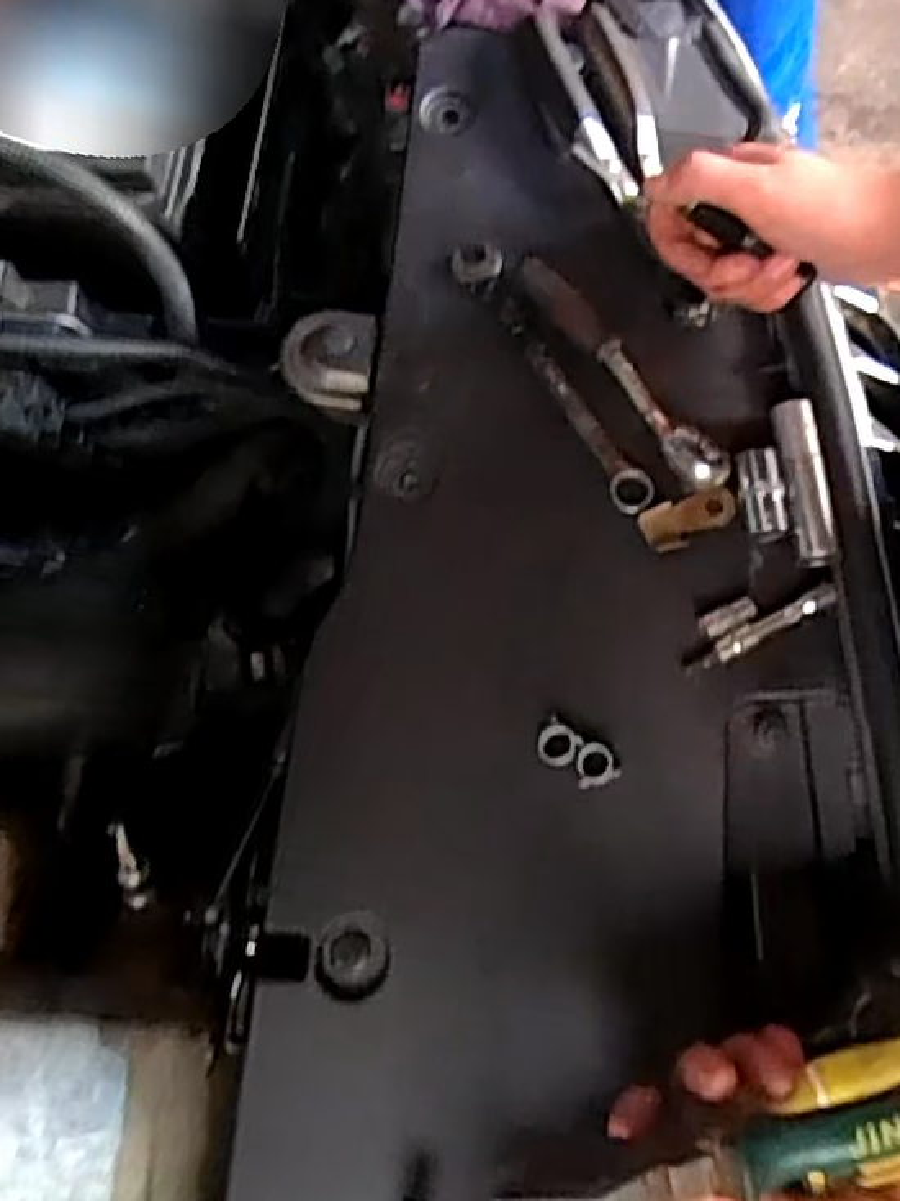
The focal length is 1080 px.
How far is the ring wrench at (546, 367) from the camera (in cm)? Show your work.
Edge pixels: (463, 246), (648, 508)
Physical size across the line of sight ≈ 15.7 cm
Size in pixels = √((648 − 463)² + (508 − 246)²) = 321 px
Distance = focal length × physical size / size in pixels = 1080 × 15.7 / 321 = 52.8 cm
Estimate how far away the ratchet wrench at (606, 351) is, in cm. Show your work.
Edge pixels: (518, 267), (719, 487)
Physical size across the line of sight ≈ 14.4 cm
Size in pixels = √((719 − 518)² + (487 − 267)²) = 298 px
Distance = focal length × physical size / size in pixels = 1080 × 14.4 / 298 = 52.2 cm
